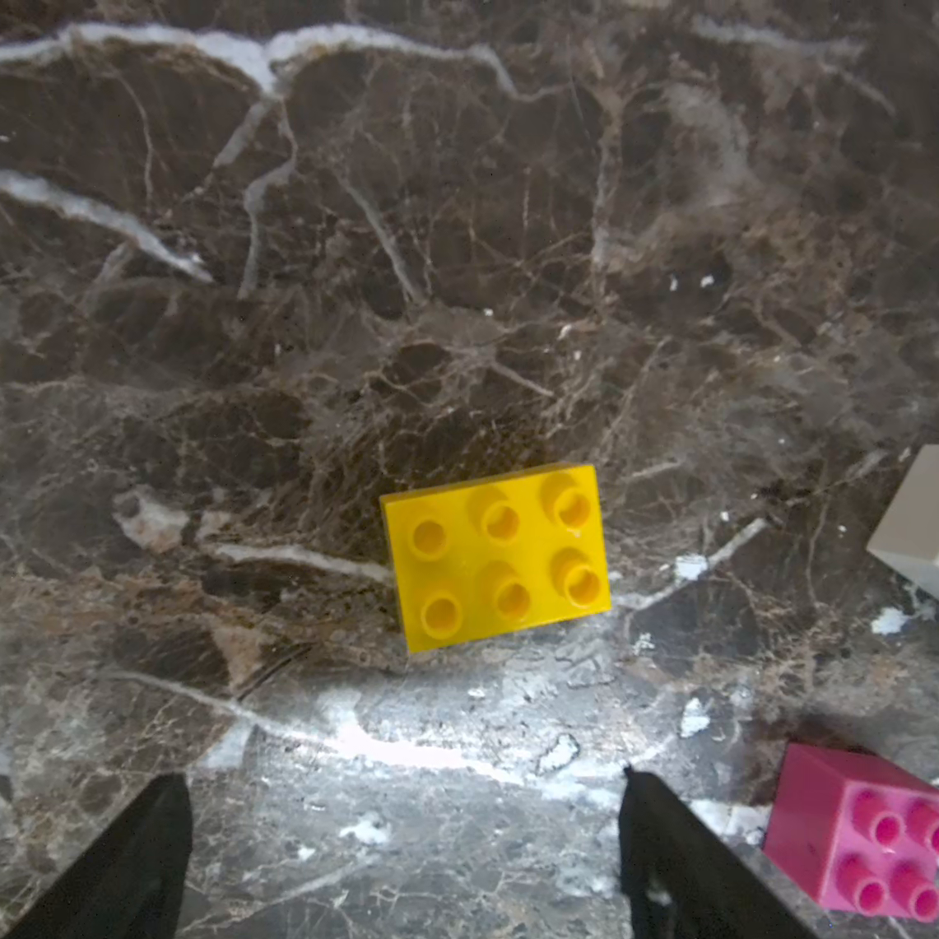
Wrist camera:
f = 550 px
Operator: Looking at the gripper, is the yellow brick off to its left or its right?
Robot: right
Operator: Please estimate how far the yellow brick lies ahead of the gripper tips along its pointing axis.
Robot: about 4.0 cm
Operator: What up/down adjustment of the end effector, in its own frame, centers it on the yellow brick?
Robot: up: 2.2 cm
